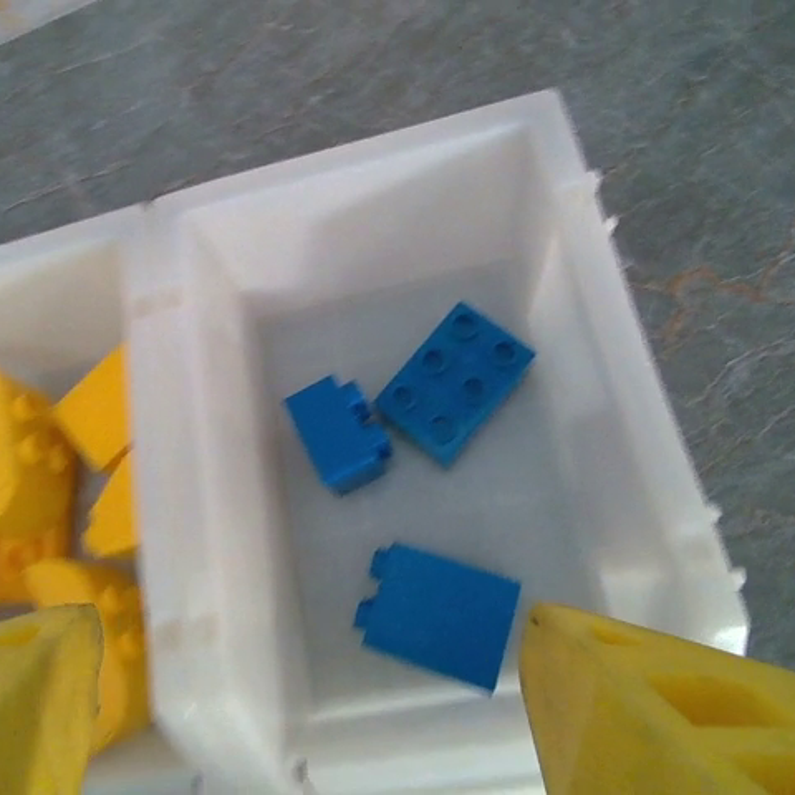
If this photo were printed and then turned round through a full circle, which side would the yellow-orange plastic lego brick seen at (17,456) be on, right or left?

left

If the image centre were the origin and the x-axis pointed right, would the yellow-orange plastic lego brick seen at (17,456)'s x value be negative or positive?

negative

